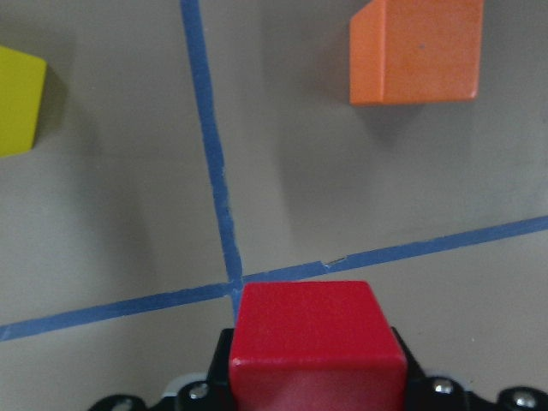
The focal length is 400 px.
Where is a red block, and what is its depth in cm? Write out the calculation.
Pixel: (317, 347)
Edge pixels: (232, 346), (399, 346)
Apparent size = 399 - 232 = 167 px
True size ~ 4.8 cm
Depth = focal length * true size / apparent size = 400 * 4.8 / 167 = 11.5 cm
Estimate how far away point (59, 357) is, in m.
0.244
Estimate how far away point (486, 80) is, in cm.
24.1
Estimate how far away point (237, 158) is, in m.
0.232
